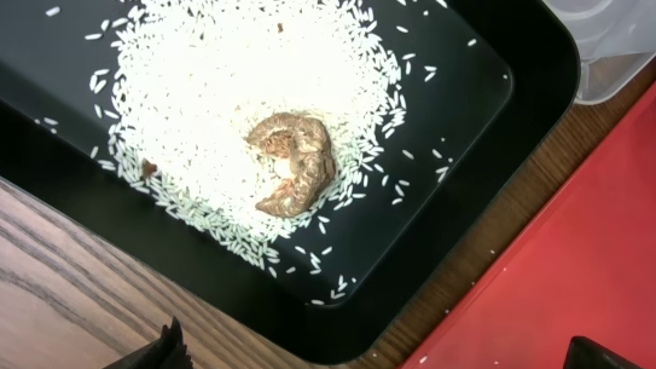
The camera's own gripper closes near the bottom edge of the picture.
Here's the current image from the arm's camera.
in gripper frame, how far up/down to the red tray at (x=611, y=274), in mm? 66 millimetres down.
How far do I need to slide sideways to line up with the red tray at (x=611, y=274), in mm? 148 millimetres right.
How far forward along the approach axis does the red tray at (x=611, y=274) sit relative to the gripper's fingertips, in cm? 13.4 centimetres.
